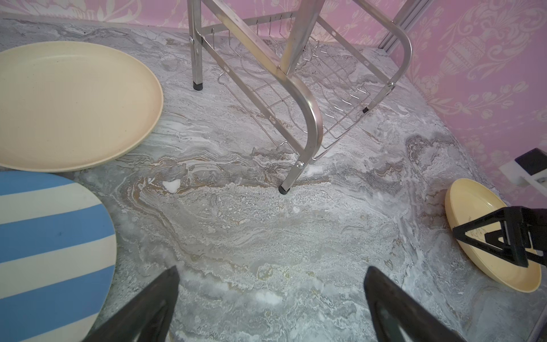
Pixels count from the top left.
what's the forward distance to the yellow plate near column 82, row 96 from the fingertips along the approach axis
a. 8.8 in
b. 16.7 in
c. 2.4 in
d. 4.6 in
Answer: a.
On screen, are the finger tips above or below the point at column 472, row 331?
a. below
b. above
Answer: b.
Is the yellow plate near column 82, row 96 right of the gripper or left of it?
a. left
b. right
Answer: a.
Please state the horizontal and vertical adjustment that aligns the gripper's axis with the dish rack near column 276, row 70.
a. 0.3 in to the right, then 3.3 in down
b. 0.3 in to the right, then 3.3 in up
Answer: b.
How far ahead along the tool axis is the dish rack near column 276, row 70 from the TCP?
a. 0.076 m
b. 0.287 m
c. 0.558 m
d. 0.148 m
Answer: d.
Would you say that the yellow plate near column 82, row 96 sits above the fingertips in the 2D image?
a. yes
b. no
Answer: a.
